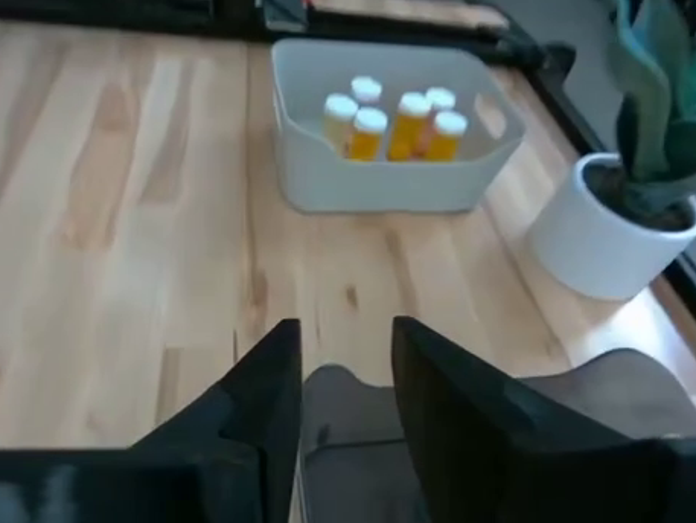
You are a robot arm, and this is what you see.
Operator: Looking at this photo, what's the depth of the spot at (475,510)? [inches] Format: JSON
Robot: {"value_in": 2.8}
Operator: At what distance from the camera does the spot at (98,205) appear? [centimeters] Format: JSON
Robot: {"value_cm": 36.5}
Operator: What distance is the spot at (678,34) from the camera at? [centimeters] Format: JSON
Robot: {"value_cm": 29.1}
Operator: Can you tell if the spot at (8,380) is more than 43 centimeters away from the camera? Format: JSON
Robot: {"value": false}
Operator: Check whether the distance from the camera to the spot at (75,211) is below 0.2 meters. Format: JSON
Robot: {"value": false}
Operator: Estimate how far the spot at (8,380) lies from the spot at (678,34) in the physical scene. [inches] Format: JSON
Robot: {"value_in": 16.8}
